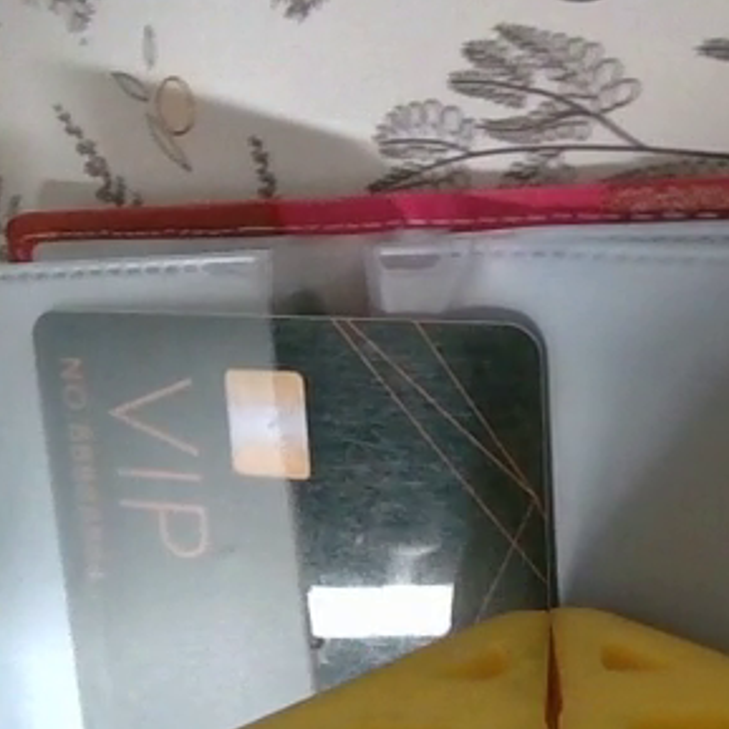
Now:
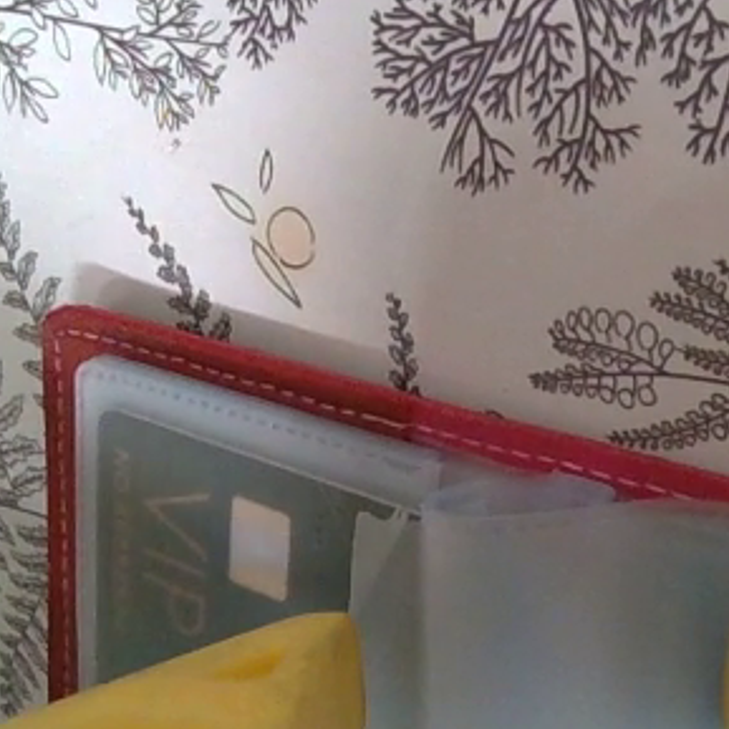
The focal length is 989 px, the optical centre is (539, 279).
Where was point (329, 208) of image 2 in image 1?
[198, 68]
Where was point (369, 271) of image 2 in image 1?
[234, 118]
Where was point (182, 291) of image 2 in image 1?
[105, 181]
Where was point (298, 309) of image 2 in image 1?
[188, 172]
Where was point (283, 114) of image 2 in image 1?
out of view
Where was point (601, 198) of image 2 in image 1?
out of view
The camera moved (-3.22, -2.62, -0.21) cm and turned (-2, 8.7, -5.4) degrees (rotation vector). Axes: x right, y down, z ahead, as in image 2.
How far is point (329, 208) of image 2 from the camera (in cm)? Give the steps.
In image 1: (198, 68)
Lens distortion: small
Corrected for the turn = (198, 68) rotated by (2, -8.7, 5.4) degrees = (41, -25)
Shift in x = 41 - 329 = -288 px
Pixels from centre = 41 - 539 = -498 px
Depth = (focal length × move right - pixels from centre × move ahead) / shift = (989 × (-3.22) - (-498) × (-0.21)) / (-288) = (-3184.58 - 104.58) / (-288) = -3289.16 / (-288) = 11.4 cm
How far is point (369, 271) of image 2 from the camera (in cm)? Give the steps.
In image 1: (234, 118)
Lens distortion: small
Corrected for the turn = (234, 118) rotated by (2, -8.7, 5.4) degrees = (77, 34)
Shift in x = 77 - 369 = -292 px
Pixels from centre = 77 - 539 = -462 px
Depth = (focal length × move right - pixels from centre × move ahead) / shift = (989 × (-3.22) - (-462) × (-0.21)) / (-292) = (-3184.58 - 97.02) / (-292) = -3281.6 / (-292) = 11.2 cm
